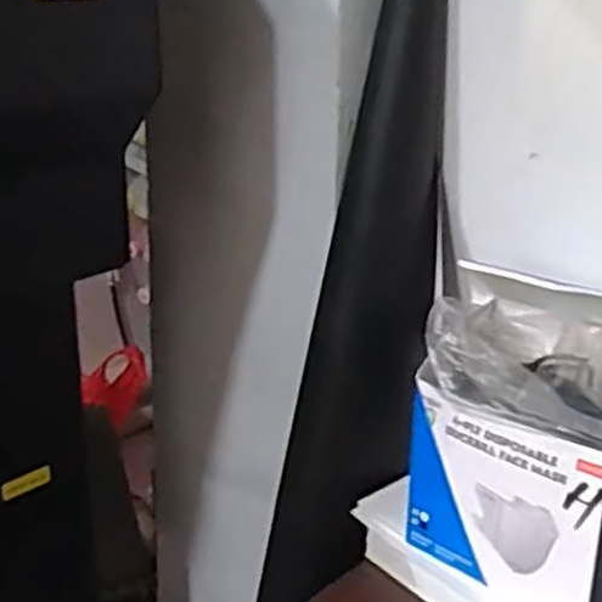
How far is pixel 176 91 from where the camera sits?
69.7 cm

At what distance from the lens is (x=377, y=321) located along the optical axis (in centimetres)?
59.2

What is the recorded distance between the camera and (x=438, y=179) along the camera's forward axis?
575mm

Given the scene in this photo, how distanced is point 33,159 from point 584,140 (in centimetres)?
35.3

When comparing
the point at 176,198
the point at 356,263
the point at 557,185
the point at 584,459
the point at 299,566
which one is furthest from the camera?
the point at 176,198

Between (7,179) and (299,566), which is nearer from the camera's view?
(7,179)

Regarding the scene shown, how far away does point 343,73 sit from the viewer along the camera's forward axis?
55.7cm

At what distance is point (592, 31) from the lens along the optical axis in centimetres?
48.0

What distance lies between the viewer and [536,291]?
0.517m

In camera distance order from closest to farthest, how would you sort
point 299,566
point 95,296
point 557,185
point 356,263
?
point 557,185 → point 356,263 → point 299,566 → point 95,296

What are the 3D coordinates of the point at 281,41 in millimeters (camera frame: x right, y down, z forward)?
(-14, -191, 588)

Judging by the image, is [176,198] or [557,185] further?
[176,198]

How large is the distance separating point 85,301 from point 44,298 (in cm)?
128.3

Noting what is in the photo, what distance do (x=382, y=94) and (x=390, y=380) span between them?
0.658ft

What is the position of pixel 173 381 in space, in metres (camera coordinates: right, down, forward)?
(-0.130, 0.079, 0.843)

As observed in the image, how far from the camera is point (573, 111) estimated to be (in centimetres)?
50.6

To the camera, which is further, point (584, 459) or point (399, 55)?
point (399, 55)

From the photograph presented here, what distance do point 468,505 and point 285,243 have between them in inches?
9.39

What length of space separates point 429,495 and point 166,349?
0.365 m

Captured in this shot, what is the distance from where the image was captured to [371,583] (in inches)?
24.70

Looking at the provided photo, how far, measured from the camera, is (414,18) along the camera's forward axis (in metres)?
0.536

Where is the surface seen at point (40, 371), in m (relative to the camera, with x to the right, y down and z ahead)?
(-0.199, 0.053, 0.631)

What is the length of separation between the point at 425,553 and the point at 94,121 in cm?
37.3
